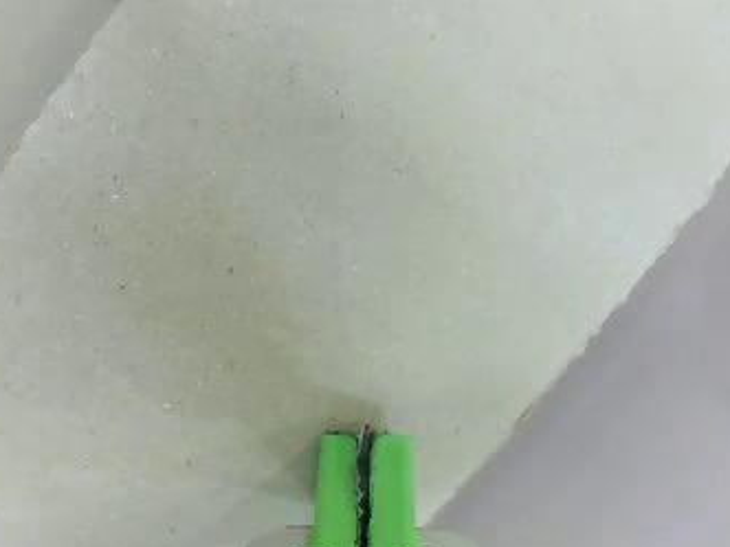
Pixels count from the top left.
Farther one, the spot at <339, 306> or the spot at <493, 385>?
spot at <493, 385>

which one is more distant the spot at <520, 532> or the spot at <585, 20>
spot at <520, 532>

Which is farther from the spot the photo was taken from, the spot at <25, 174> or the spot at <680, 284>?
spot at <680, 284>

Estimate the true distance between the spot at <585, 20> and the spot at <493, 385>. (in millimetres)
74

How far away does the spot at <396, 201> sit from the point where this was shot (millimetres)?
132

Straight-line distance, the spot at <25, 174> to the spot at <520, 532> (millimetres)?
218

